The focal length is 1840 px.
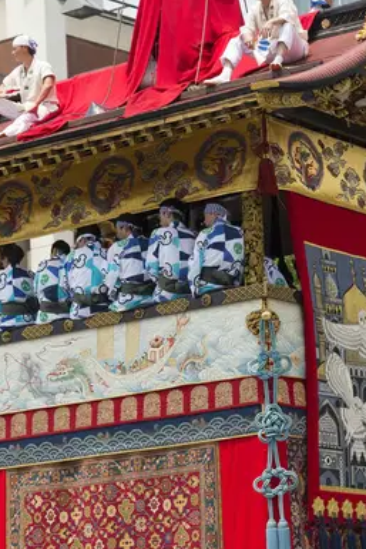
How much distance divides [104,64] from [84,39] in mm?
640

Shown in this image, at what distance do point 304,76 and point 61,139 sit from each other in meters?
2.23

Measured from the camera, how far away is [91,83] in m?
15.6

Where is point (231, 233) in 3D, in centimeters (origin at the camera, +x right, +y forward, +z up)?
(36, 1382, 31)

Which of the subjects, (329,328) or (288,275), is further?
(288,275)

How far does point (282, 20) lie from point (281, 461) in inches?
133

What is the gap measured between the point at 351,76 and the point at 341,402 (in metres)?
2.46

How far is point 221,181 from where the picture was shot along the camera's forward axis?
554 inches

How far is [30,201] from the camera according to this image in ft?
50.4

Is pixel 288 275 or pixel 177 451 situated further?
pixel 288 275

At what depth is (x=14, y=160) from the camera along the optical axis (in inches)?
583

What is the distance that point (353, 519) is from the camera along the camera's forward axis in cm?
1385

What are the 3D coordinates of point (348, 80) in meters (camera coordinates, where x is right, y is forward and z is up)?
(1.25, 13.89, 1.46)

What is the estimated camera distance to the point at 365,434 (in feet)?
46.2

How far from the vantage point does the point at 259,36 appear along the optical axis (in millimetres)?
14324

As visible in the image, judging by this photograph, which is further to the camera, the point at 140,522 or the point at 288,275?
the point at 288,275

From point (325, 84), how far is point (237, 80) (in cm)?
75

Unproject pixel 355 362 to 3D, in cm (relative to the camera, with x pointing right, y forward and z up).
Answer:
(133, 1414, -68)

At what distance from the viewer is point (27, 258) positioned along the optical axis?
99.7 ft

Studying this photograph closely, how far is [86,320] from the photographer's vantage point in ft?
47.4

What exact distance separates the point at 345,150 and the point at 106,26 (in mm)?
18537
